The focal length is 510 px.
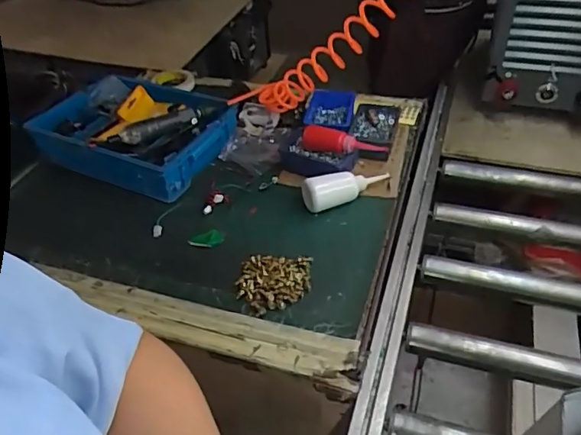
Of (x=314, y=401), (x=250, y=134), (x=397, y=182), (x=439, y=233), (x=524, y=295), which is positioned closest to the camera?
(x=314, y=401)

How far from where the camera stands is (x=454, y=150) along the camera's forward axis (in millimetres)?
1130

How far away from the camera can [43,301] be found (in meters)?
0.290

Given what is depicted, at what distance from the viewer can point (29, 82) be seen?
132.6 cm

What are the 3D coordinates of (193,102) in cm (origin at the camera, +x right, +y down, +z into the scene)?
(-22.1, -26.1, 115.3)

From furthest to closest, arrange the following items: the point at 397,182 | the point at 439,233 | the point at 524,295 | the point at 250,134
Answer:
the point at 439,233 > the point at 250,134 > the point at 397,182 > the point at 524,295

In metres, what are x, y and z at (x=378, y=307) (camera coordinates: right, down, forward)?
(0.136, 0.138, 0.780)

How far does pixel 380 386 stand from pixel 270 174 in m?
0.502

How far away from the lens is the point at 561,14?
3.463 ft

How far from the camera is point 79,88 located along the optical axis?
1223 millimetres

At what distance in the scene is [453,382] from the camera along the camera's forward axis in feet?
4.438

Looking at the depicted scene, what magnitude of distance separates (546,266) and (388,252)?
1.581 ft

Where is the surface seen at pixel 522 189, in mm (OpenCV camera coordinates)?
(488, -59, 1067)

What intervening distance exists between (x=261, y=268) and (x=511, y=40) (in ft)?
2.496

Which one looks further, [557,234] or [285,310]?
[557,234]

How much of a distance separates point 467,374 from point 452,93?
2.402 feet

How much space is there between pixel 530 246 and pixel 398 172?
0.360 meters

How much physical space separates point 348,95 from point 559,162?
0.503m

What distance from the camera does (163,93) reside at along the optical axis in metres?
1.197

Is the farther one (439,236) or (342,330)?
(439,236)

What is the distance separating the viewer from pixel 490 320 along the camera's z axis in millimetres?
1275

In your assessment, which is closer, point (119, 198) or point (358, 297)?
point (358, 297)

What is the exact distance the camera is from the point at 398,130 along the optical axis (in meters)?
1.140
